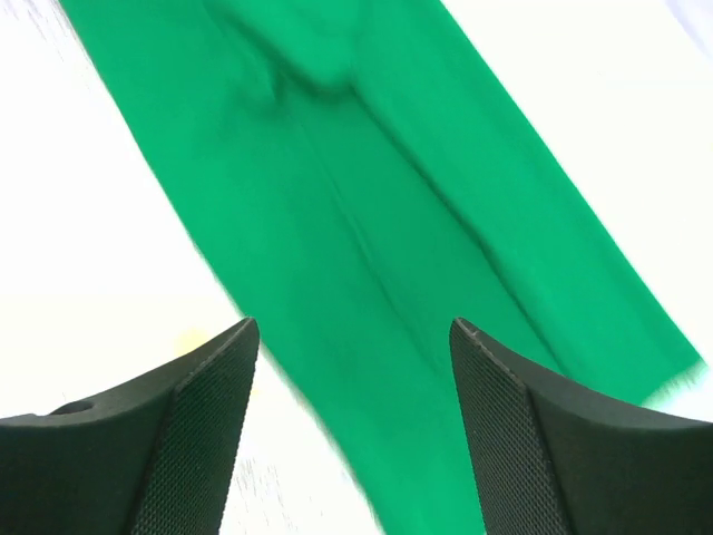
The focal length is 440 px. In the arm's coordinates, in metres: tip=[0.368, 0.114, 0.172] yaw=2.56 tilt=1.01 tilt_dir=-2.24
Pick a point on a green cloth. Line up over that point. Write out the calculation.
Green cloth: at (348, 164)
Spot straight below the gripper: (325, 329)
Error right in the picture ≈ 0.015 m
Error up in the picture ≈ 0.118 m
Picture right, in the arm's axes = (cos(yaw), sin(yaw)) = (cos(2.56), sin(2.56)) = (-0.836, 0.549)
Picture up, in the arm's axes = (-sin(yaw), cos(yaw)) = (-0.549, -0.836)
Move = error right × picture right + error up × picture up = 0.015 × (-0.836, 0.549) + 0.118 × (-0.549, -0.836) = (-0.077, -0.090) m
Goal = tip + move = (0.368, 0.114) + (-0.077, -0.090) = (0.291, 0.024) m
Distance to move = √((-0.077)² + (-0.090)²) = 0.118 m
Already lined up (within 0.02 m)? 0.118 ≥ 0.02, so no
